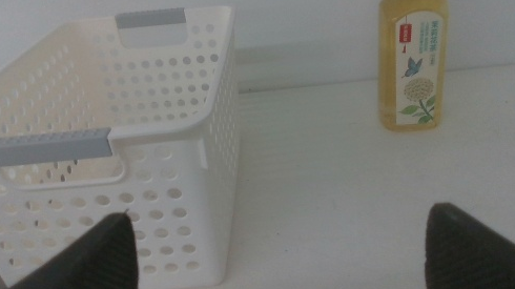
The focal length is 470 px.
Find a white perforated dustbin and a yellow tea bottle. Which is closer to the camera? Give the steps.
White perforated dustbin: at (99, 184), depth ≈ 28.2 cm
Yellow tea bottle: at (413, 32), depth ≈ 44.3 cm
Comparison: 28.2 < 44.3
Answer: white perforated dustbin
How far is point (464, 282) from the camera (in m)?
0.099
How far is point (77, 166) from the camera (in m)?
0.374
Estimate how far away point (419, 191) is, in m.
0.414
